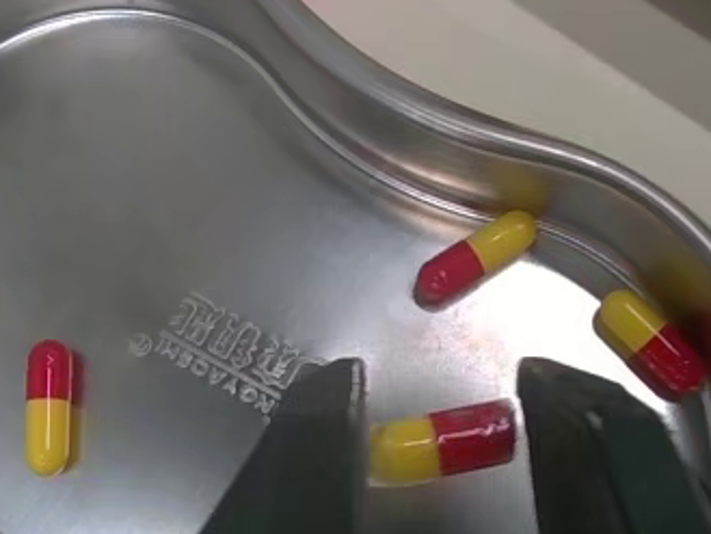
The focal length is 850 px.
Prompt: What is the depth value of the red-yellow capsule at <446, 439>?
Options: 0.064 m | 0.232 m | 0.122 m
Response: 0.122 m

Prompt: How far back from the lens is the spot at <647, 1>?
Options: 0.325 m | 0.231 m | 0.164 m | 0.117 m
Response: 0.164 m

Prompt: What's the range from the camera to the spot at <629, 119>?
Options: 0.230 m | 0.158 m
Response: 0.158 m

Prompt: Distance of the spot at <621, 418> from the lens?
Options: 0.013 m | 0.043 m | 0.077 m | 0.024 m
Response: 0.077 m

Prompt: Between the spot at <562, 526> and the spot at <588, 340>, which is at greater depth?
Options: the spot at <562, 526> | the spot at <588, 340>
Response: the spot at <588, 340>

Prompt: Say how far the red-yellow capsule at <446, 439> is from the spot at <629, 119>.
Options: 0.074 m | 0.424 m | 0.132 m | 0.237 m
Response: 0.074 m

